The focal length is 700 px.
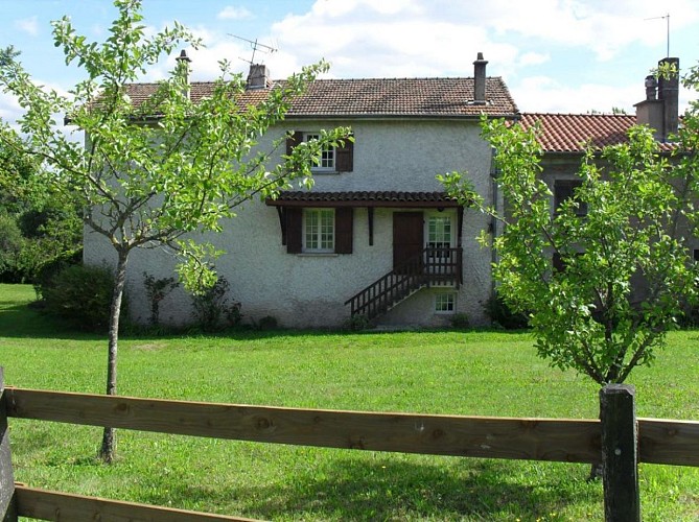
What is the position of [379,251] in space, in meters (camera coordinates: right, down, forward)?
(1.00, -0.33, 23.00)

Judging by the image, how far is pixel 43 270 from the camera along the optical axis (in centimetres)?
2536

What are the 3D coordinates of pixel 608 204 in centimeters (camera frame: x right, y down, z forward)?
(218, -48, 587)

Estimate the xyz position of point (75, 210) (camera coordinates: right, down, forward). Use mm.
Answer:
(-3330, -616, 8500)

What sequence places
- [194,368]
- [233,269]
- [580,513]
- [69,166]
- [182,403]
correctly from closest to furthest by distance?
[182,403]
[580,513]
[69,166]
[194,368]
[233,269]

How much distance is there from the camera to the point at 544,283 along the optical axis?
5.87 metres

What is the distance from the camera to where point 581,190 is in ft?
20.1

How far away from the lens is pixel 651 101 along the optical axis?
2484cm

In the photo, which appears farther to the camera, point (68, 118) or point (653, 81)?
point (653, 81)

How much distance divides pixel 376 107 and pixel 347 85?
2577 mm

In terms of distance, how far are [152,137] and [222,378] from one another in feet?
20.3

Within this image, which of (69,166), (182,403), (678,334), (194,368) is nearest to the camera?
(182,403)

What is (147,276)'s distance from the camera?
23.2 meters

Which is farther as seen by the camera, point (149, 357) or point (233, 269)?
point (233, 269)

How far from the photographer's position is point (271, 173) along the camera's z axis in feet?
23.7

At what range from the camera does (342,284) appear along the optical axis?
23000mm

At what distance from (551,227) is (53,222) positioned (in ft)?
105

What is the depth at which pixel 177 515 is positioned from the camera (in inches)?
131

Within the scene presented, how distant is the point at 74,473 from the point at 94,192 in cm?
284

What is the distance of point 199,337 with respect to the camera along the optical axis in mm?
20859

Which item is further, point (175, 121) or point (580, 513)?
point (175, 121)

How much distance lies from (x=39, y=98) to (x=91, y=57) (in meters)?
0.79

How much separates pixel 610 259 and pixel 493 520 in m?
2.30
